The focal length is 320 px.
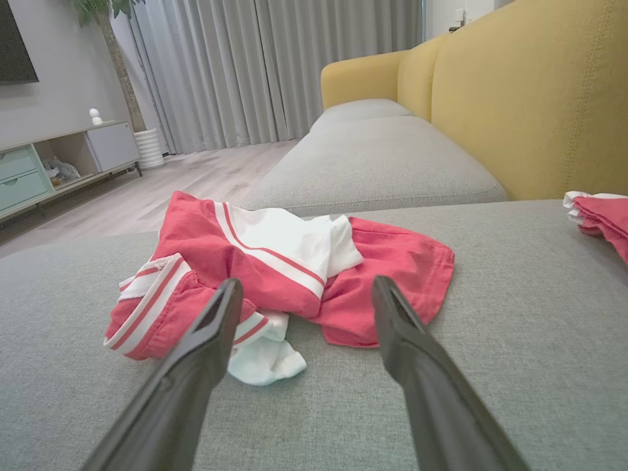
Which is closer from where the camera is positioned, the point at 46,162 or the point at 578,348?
the point at 578,348

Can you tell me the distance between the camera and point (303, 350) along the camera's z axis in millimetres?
222

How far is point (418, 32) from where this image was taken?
10.741 feet

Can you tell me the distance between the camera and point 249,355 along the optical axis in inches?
8.13

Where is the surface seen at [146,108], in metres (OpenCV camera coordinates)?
(-1.889, -1.429, 3.665)

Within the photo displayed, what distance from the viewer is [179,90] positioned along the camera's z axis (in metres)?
3.719

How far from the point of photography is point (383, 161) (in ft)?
2.442

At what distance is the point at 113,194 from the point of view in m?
2.498

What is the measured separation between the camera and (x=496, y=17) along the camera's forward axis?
860 millimetres

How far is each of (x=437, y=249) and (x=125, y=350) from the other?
26.3 cm

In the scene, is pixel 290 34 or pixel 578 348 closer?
pixel 578 348

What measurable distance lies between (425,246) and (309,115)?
363.8 cm

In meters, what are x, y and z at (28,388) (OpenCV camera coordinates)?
(-0.218, 0.117, 0.223)

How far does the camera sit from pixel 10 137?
2.163 m

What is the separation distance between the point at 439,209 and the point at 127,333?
0.395 metres

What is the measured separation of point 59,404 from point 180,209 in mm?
167

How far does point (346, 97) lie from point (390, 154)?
2.224m

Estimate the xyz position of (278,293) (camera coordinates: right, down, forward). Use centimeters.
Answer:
(-2.5, 4.1, 22.6)

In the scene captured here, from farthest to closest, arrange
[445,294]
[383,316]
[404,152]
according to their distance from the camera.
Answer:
[404,152] > [445,294] > [383,316]

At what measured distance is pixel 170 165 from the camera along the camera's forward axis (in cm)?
331.2

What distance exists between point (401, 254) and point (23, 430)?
300 mm

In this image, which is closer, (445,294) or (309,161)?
(445,294)

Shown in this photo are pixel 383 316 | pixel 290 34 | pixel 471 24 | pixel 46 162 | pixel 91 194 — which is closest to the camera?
pixel 383 316
